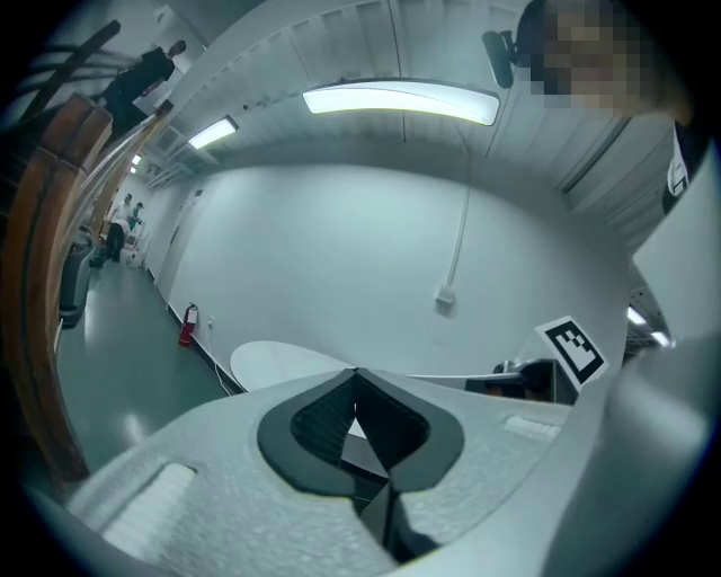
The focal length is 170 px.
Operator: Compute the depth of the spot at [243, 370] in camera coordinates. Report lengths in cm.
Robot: 49.8
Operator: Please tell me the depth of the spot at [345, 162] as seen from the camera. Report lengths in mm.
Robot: 1323
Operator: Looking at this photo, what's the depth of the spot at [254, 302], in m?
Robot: 1.238
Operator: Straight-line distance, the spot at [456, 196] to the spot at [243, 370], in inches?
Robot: 61.3
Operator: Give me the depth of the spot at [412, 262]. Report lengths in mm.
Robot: 1024
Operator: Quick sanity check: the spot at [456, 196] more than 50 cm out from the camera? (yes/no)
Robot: Yes
